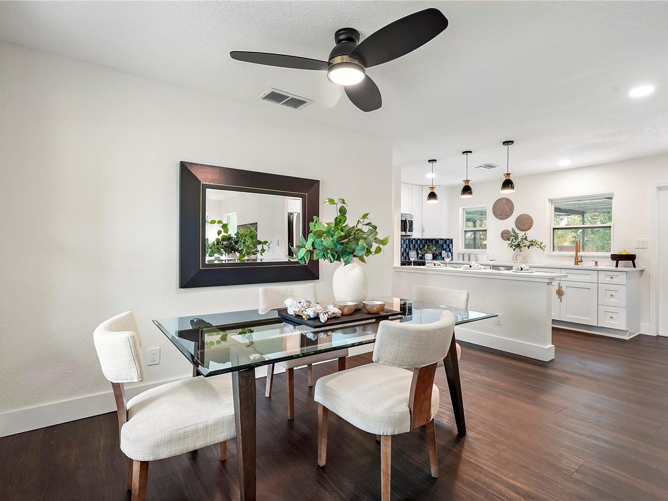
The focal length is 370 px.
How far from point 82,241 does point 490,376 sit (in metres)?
3.39

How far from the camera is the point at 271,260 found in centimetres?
334

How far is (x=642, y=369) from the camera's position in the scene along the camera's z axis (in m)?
3.42

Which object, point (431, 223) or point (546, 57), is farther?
point (431, 223)

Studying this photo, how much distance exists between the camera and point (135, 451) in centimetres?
140

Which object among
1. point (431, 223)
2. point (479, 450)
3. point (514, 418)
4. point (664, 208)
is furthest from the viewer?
point (431, 223)

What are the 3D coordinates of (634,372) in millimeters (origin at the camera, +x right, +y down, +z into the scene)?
(2795, 1138, 3327)

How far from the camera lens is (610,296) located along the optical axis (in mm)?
4751

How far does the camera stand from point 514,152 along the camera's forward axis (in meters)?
4.70

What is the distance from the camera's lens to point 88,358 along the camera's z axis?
254 cm

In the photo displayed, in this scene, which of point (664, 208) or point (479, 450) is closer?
point (479, 450)

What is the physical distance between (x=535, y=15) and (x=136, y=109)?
2647mm

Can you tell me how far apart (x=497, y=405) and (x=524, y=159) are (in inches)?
146

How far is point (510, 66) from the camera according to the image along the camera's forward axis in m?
2.47

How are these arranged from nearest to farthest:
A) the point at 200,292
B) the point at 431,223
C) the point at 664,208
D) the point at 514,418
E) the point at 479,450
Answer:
the point at 479,450
the point at 514,418
the point at 200,292
the point at 664,208
the point at 431,223

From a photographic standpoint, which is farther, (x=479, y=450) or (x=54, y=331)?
(x=54, y=331)

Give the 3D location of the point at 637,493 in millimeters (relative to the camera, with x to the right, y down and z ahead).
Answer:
(1413, 1131, 1663)

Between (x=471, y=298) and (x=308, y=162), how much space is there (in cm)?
255

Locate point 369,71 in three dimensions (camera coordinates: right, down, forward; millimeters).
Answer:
(255, -1266, 2578)

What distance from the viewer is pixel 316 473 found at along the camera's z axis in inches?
73.1

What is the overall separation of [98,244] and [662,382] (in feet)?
15.2

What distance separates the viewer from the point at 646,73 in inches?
99.8

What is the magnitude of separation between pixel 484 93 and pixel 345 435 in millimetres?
2741
